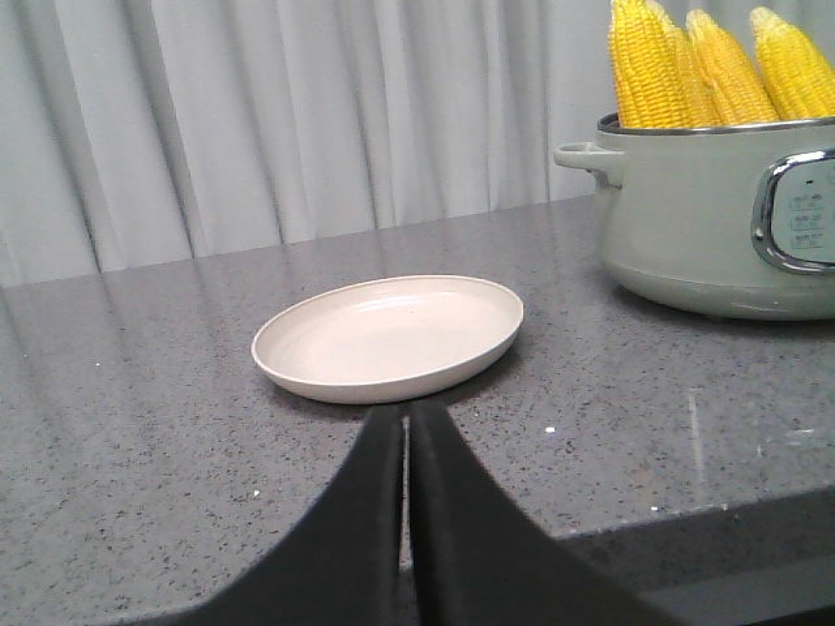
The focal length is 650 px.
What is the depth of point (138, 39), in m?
0.807
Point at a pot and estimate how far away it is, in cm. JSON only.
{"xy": [720, 218], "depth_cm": 40.8}
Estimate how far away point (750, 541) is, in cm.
29.2
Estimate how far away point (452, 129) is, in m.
0.877
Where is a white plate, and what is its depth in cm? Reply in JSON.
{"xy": [389, 339], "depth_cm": 49.5}
